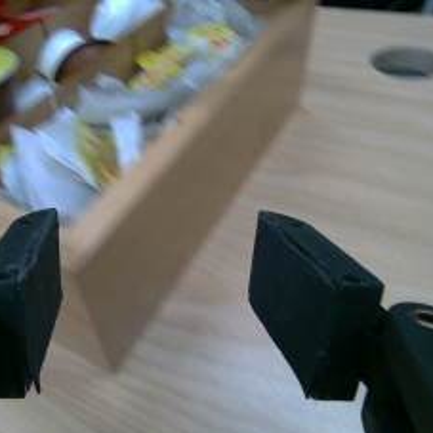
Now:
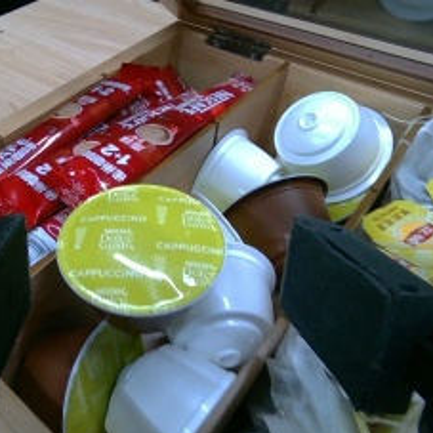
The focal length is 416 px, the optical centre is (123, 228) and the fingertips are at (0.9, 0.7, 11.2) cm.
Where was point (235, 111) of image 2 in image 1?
[59, 16]
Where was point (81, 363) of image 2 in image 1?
out of view
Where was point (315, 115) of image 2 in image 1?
[108, 4]
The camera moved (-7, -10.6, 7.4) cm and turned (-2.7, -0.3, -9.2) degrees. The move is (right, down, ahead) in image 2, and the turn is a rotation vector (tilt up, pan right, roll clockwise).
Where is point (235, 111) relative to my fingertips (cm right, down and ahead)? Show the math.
In image 1: (59, 16)
Lens distortion: small
Without the rotation = (59, 16) rotated by (2.7, 0.3, 9.2) degrees = (97, -17)
Shift in x = 97 − 235 = -138 px
Pixels from centre = 97 − 123 = -26 px
Depth = (focal length × move right − pixels from centre × move ahead) ÷ shift = (416 × (-7) − (-26) × 7.4) ÷ (-138) = (-2912 − (-192.4)) ÷ (-138) = -2719.6 ÷ (-138) = 19.7 cm
Right of the camera = (x − centre x) × depth ÷ focal length = (235 − 123) × 19.7 ÷ 416 = 5.3 cm
Down from the camera = (y − centre y) × depth ÷ focal length = (111 − 228) × 19.7 ÷ 416 = -5.5 cm
Offset = (right, down, depth) − fingertips = (5.3, -5.5, 19.7) − (0.9, 0.7, 11.2) = (4.4, -6.2, 8.5) cm
If I closed now, would that point be between the fingertips? no
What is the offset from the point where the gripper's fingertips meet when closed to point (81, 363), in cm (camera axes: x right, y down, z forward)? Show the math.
In image 1: out of view, so can't triangulate
Depth ≈ 13.0 cm
Right of the camera = (x − centre x) × depth ÷ focal length = (81 − 123) × 13.0 ÷ 416 = -1.3 cm
Down from the camera = (y − centre y) × depth ÷ focal length = (363 − 228) × 13.0 ÷ 416 = 4.2 cm
Offset = (right, down, depth) − fingertips = (-1.3, 4.2, 13.0) − (0.9, 0.7, 11.2) = (-2.2, 3.5, 1.8) cm
If I closed now, would that point be between the fingertips? no
